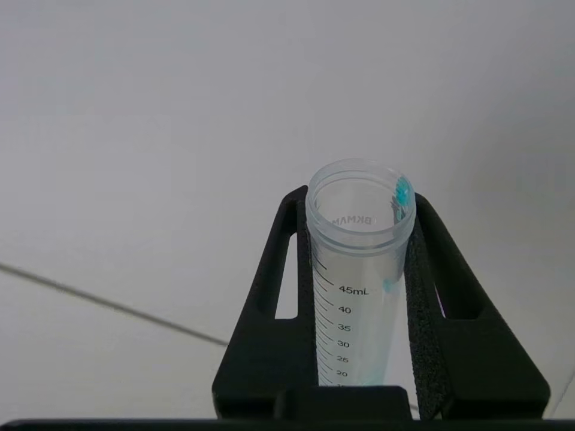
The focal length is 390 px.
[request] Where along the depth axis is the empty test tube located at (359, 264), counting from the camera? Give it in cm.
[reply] Looks like 10.9 cm.
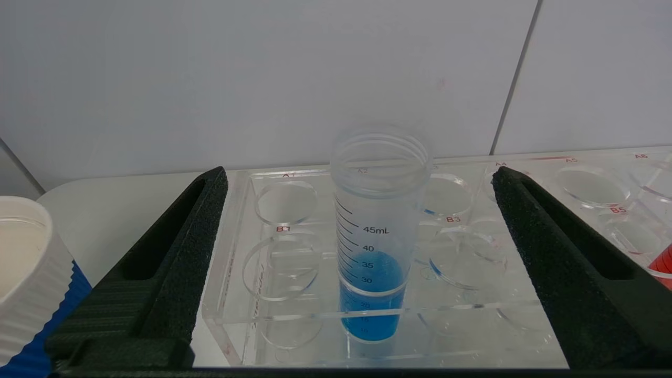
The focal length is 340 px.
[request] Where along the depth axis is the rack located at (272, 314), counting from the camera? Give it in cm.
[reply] Looks like 20.0 cm.
